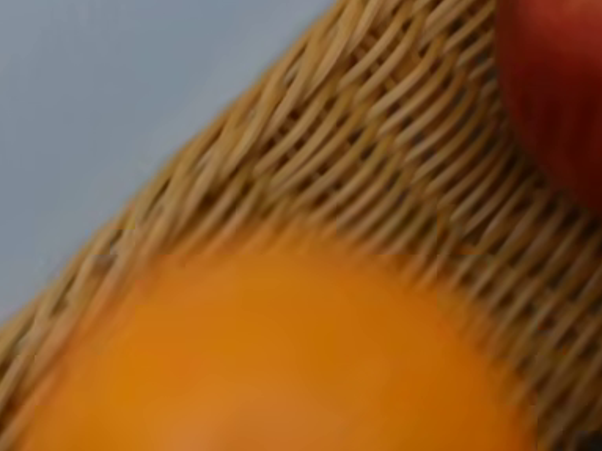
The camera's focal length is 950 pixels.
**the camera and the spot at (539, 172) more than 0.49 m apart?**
no

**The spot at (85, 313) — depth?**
roughly 0.173 m

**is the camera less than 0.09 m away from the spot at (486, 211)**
no

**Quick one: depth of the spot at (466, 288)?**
roughly 0.206 m

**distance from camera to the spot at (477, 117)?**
roughly 0.205 m

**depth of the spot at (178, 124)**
roughly 0.186 m

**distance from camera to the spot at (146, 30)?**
roughly 0.182 m

